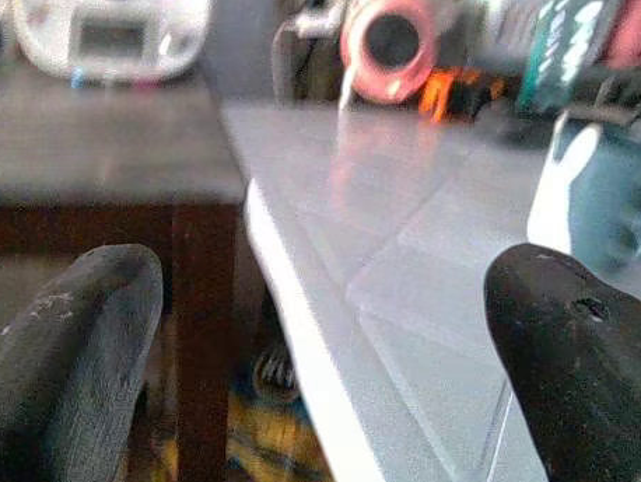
nearer of the point at 367,206 and the point at 396,74:
The point at 367,206.
farther item, the point at 70,360 vs the point at 314,306:
The point at 314,306.
the point at 367,70 z-depth:
80.5 centimetres.
the point at 606,408 depth:
6.9 centimetres.
the point at 585,334 depth:
7.4 centimetres.
